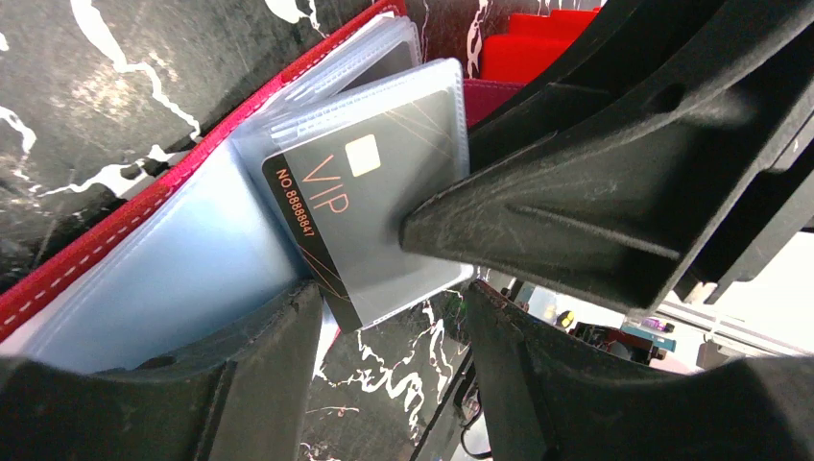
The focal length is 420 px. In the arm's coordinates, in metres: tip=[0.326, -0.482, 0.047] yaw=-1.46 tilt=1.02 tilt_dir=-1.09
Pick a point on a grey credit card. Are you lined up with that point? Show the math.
Grey credit card: at (354, 178)
Going straight down, the gripper lands at: (392, 283)
Offset right in the picture ~ -0.014 m
Offset up in the picture ~ 0.047 m
Picture right, in the arm's axes = (cos(yaw), sin(yaw)) = (cos(-1.46), sin(-1.46)) = (0.111, -0.994)
Picture up, in the arm's axes = (-sin(yaw), cos(yaw)) = (0.994, 0.111)
Move = offset right * picture right + offset up * picture up = -0.014 * (0.111, -0.994) + 0.047 * (0.994, 0.111) = (0.045, 0.019) m
Target = tip + move = (0.326, -0.482) + (0.045, 0.019) = (0.371, -0.463) m
Length of the move = sqrt(0.045**2 + 0.019**2) = 0.049 m
Lined up (within 0.02 m)? 0.049 >= 0.02, so no
